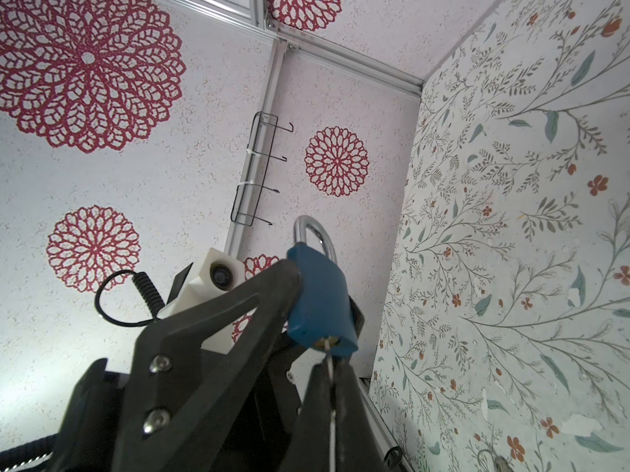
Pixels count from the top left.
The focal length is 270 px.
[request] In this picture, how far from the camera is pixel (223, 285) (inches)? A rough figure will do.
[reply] Depth: 8 in.
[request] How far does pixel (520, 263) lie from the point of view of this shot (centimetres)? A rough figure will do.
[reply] Approximately 28 cm.
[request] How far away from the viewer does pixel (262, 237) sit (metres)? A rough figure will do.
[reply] Its depth is about 0.65 m.
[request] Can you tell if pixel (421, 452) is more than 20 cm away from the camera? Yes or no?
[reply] Yes
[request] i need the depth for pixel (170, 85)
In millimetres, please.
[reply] 616 mm or so.
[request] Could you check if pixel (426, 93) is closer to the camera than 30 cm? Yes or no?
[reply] No
